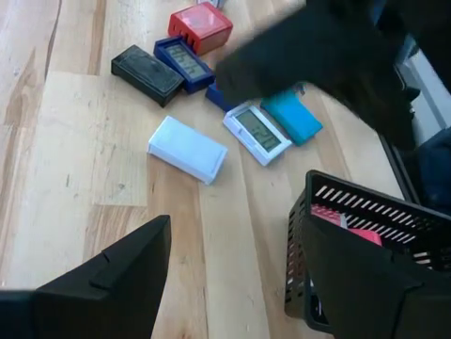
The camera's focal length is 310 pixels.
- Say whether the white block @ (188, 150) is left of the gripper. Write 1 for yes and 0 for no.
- 1
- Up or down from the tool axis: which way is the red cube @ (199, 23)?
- Up.
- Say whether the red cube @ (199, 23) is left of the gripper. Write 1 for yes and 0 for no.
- 1
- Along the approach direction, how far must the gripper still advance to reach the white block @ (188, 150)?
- 15.1 centimetres.
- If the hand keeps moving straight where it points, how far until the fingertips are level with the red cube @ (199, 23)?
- 26.0 centimetres.
